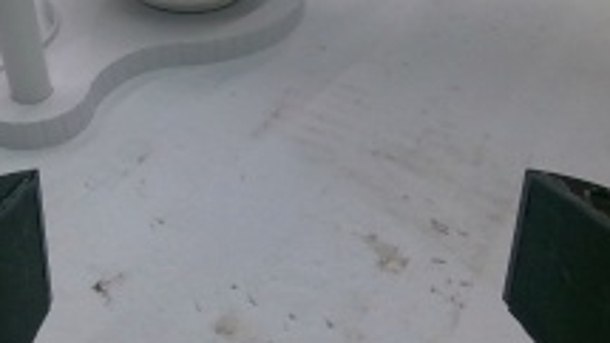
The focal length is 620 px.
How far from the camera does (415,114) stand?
1.099 ft

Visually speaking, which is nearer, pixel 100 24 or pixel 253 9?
pixel 100 24

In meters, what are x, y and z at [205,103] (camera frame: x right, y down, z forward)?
(-0.053, -0.036, 0.323)

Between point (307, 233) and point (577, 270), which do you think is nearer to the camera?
point (577, 270)

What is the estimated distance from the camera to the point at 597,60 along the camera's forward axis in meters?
0.398

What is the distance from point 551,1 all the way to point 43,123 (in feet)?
1.153

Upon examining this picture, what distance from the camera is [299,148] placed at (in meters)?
0.304

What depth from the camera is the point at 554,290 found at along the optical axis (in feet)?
0.329

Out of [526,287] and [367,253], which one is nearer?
[526,287]

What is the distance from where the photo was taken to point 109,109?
30.9 cm

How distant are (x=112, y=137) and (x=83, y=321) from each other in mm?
107

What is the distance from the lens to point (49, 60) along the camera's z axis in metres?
0.314

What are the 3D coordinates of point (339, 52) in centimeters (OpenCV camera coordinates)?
(1.9, -7.0, 37.3)

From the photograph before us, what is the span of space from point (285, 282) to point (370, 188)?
6.9 centimetres

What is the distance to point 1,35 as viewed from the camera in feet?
0.870

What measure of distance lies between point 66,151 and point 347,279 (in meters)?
0.144

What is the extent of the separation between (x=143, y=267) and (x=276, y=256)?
54mm

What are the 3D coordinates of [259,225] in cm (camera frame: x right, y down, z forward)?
(-2.0, 2.3, 26.3)

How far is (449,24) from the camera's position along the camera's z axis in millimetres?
414

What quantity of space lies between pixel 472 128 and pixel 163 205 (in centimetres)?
16.6

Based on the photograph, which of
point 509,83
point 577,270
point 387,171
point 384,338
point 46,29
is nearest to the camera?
point 577,270

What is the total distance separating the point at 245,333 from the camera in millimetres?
223

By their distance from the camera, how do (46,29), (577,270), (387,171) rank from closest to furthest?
(577,270), (387,171), (46,29)
